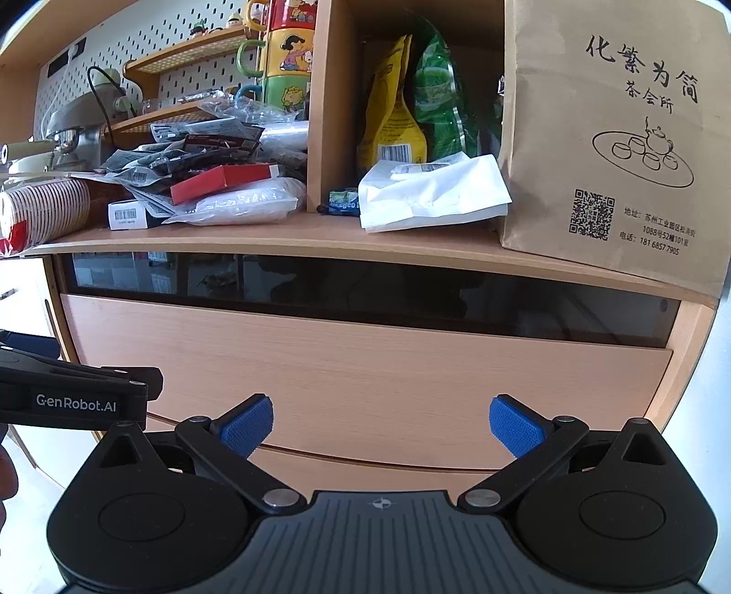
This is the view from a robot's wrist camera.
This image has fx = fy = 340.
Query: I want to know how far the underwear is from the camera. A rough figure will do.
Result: no underwear in this image
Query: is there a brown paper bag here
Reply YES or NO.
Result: YES
